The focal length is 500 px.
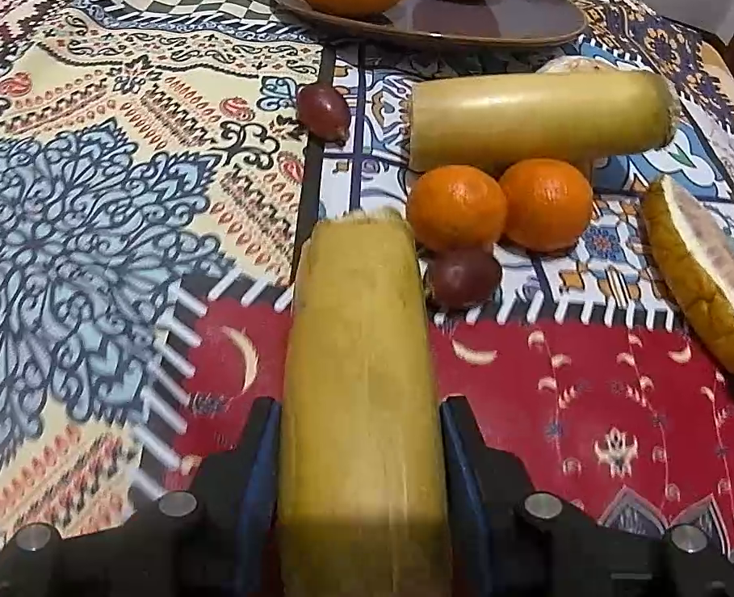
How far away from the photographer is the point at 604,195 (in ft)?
0.644

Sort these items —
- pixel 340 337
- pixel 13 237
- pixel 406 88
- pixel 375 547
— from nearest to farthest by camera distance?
pixel 375 547 → pixel 340 337 → pixel 13 237 → pixel 406 88

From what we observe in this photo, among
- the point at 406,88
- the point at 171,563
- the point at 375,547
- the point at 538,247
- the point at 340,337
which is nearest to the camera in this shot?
the point at 171,563

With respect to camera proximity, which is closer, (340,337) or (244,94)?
(340,337)

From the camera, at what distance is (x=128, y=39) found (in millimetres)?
204

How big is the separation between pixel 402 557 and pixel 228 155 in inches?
5.84

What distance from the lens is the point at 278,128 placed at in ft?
0.620

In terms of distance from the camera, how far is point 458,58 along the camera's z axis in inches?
9.37

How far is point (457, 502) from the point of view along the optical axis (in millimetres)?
90

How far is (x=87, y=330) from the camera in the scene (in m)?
0.125

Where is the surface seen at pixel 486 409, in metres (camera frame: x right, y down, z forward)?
(0.034, 0.031, 0.136)

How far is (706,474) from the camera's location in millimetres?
124

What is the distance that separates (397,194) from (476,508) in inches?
5.06

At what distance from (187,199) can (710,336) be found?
0.195 m

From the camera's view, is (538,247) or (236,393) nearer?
(236,393)

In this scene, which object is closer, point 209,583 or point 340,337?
point 209,583

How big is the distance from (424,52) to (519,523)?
0.766ft

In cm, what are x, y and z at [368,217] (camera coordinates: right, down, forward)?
(0.0, -2.3, 14.1)

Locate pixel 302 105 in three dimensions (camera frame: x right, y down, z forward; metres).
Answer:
(-0.026, -0.077, 0.186)

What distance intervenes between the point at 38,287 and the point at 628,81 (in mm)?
223

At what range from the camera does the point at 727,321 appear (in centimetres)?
14.4

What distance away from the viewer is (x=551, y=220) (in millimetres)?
161

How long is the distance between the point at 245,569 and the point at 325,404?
4.1 cm
